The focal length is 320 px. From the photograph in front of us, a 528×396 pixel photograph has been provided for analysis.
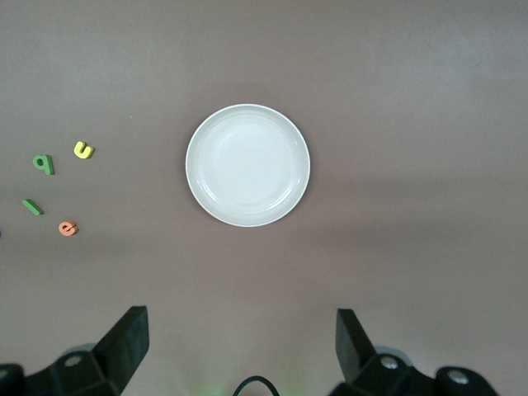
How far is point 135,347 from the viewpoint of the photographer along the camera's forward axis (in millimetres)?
134

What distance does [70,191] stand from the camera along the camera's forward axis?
53.7 centimetres

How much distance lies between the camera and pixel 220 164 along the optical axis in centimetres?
52.5

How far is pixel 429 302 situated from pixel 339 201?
27.3 centimetres

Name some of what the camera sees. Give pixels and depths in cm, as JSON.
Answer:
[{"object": "beige plate", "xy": [247, 165], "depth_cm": 52.8}]

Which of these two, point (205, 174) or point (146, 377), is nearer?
point (205, 174)

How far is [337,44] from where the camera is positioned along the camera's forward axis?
0.487 meters

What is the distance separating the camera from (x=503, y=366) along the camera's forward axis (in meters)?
0.642

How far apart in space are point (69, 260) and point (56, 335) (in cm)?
16.6

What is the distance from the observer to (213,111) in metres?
0.509

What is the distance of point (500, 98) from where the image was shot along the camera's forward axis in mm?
513

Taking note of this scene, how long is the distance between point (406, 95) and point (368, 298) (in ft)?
1.207

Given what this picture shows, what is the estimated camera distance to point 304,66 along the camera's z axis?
0.494m

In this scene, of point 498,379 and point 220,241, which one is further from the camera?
point 498,379

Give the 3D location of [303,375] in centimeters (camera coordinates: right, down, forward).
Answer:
(7.5, 35.7, 64.4)

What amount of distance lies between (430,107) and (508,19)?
0.166 meters

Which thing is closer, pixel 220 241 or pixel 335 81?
pixel 335 81

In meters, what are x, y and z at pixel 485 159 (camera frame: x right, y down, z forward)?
(0.374, -0.069, 0.537)
